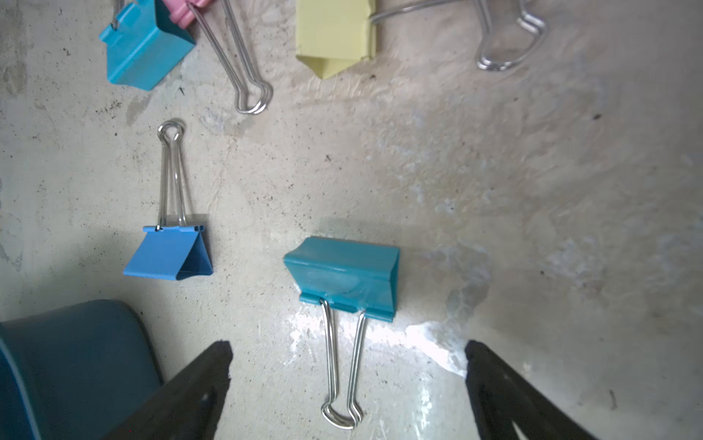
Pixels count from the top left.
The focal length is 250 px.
Q1. Along the viewing direction, how far away is the loose teal clip seen at (342,272)? In centimetres, please.
A1. 10.8 centimetres or so.

Q2. What's the depth of the spot at pixel (208,368) in this frame? In centimetres, please.
A2. 8.2 centimetres from the camera.

Q3. whats closer to the camera the spot at pixel (101,219) or the spot at pixel (610,141)
A3. The spot at pixel (610,141).

Q4. Which is nearer to us in this shot, the spot at pixel (516,118) or the spot at pixel (306,301)?
A4. The spot at pixel (516,118), by the look of it.

Q5. quick q: the spot at pixel (253,115) farther from cam than the spot at pixel (576,262)? Return a boolean.
A5. True

